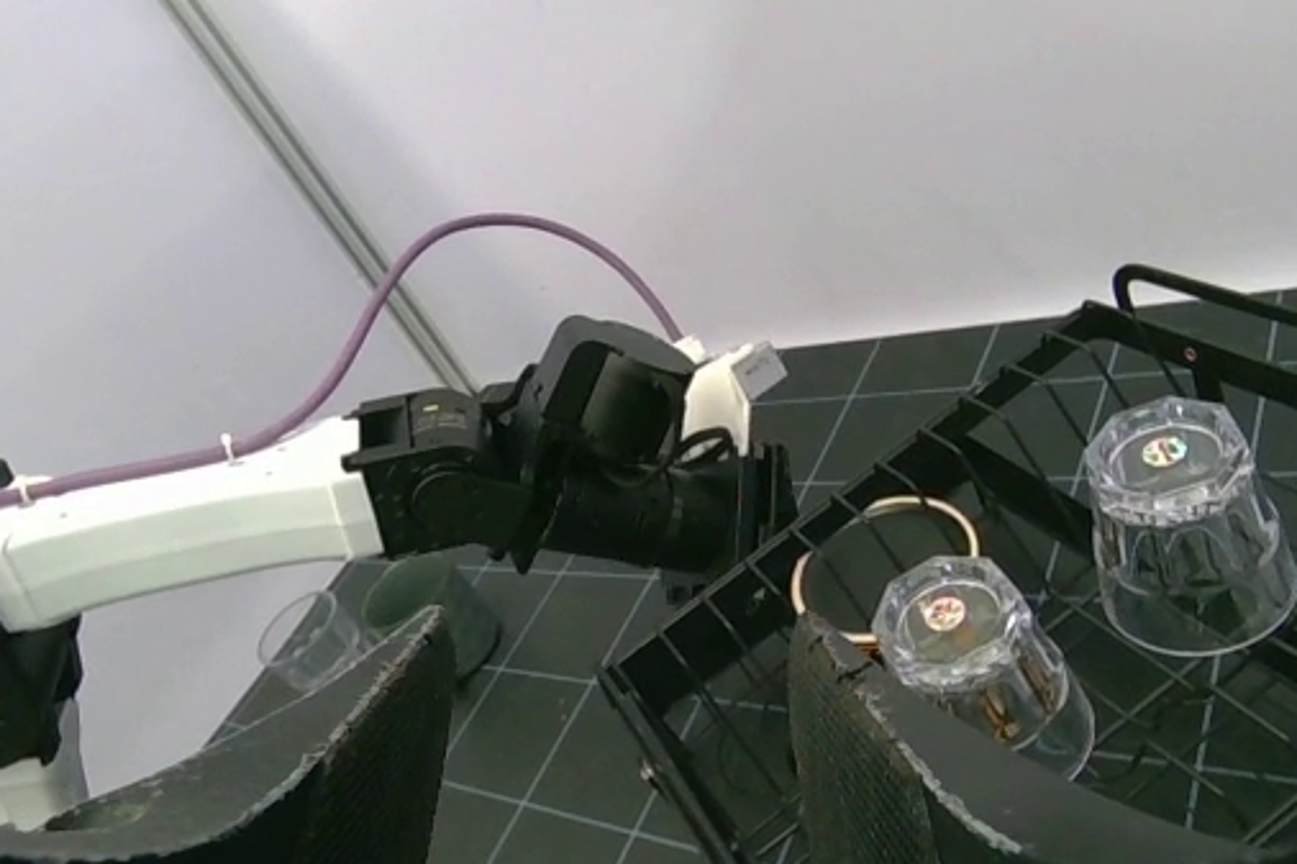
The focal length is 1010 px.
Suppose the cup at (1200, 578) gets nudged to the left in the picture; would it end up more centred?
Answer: Yes.
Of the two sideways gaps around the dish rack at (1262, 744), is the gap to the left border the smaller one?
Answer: No.
